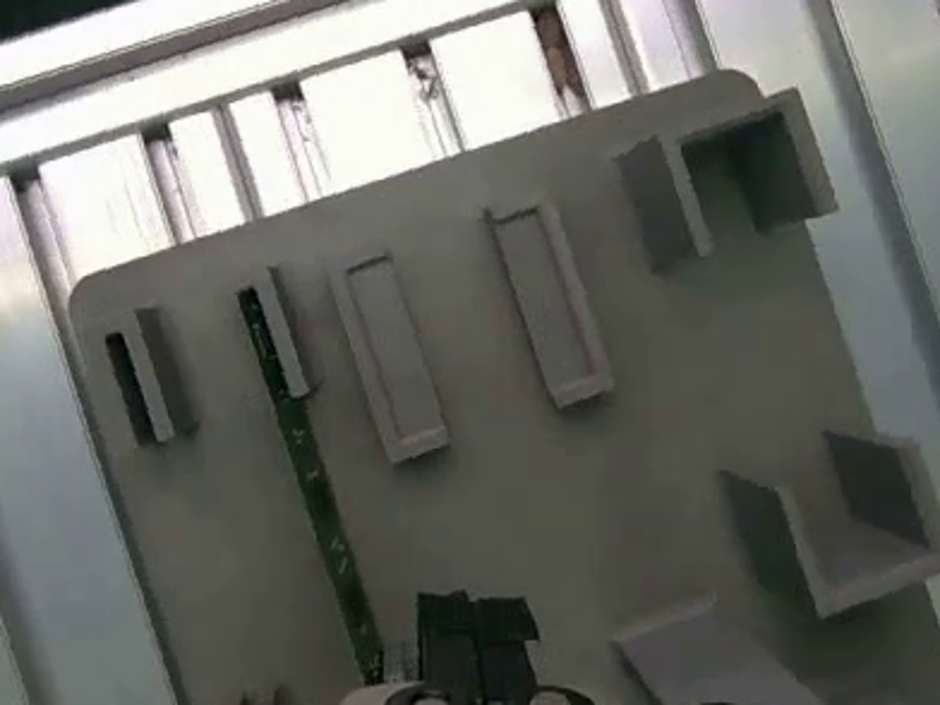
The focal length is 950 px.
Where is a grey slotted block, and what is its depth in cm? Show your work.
Position in the image: (826, 557)
Opposite edges: (747, 554), (929, 486)
Apparent size = sqrt((929 - 747)^2 + (554 - 486)^2) = 194 px
Actual size ≈ 5.2 cm
Distance = focal length * actual size / apparent size = 950 * 5.2 / 194 = 25.5 cm
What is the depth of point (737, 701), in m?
0.210
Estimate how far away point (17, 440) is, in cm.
27.1
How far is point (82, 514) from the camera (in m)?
0.270
